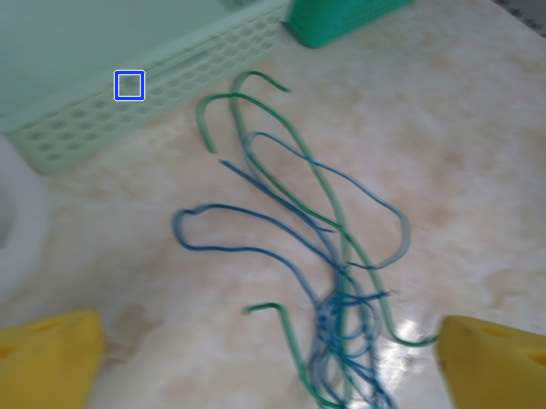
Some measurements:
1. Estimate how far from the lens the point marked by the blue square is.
about 23.3cm
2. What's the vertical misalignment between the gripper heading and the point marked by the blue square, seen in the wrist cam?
up by 4.6cm
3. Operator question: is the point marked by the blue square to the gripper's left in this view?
yes
